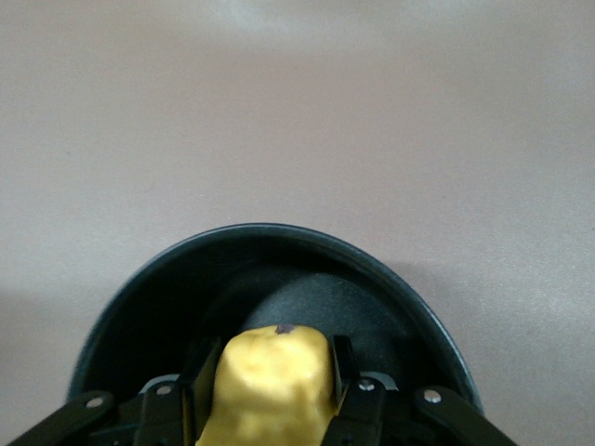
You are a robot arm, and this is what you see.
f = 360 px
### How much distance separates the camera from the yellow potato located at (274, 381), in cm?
Depth: 12.7 cm.

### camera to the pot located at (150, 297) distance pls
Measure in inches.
Depth: 6.7 in.

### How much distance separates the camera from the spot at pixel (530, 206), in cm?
I'd estimate 20.6 cm.

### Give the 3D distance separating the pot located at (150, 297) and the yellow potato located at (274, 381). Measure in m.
The distance is about 0.078 m.

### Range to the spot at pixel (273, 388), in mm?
The camera is 126 mm from the spot at pixel (273, 388).

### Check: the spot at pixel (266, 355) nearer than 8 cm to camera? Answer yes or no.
no

